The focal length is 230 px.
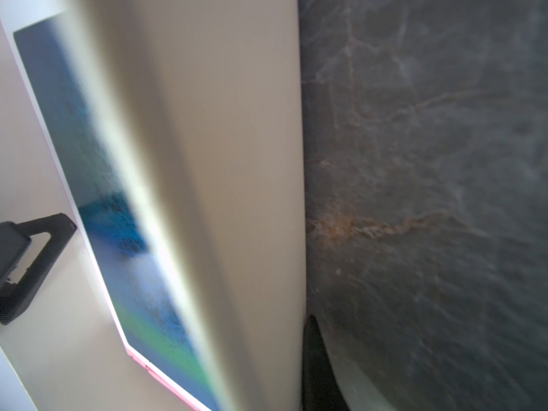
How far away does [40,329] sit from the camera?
192mm

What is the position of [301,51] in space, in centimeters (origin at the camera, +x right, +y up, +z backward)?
(0.9, 4.5, -7.0)

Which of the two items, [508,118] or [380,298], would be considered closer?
[508,118]

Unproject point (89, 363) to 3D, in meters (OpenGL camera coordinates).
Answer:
(-0.153, -0.124, -0.213)

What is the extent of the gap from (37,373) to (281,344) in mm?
226

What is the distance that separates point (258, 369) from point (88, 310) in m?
0.212

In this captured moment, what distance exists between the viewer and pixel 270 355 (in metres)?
0.071

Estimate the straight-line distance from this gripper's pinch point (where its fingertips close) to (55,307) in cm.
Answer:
20.4

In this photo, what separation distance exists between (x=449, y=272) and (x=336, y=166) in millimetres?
39

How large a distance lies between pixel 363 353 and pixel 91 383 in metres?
0.244

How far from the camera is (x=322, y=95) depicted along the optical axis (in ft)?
0.221

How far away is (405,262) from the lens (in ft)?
0.191

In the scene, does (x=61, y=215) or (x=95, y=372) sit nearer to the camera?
(x=61, y=215)

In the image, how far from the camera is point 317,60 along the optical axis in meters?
0.066

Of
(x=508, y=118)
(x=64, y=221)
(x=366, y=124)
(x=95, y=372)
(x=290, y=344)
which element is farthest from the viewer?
(x=95, y=372)

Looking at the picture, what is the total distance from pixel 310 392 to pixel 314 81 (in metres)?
0.083

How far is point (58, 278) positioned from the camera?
0.636ft

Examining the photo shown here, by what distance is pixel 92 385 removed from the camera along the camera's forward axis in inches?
8.42

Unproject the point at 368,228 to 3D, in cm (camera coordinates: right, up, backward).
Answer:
(2.8, -0.6, -6.5)

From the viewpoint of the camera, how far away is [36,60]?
0.370 feet

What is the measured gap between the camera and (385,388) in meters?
0.076

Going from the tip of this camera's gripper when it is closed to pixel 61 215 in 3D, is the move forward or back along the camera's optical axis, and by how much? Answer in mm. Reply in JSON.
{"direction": "forward", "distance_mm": 94}

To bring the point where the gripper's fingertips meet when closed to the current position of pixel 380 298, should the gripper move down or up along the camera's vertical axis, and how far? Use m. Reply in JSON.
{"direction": "up", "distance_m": 0.022}

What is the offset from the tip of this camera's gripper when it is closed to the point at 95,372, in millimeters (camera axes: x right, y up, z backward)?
(-160, -83, -119)

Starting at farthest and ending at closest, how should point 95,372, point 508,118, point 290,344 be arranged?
point 95,372, point 290,344, point 508,118

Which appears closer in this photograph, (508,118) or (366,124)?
(508,118)

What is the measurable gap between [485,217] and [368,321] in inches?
1.92
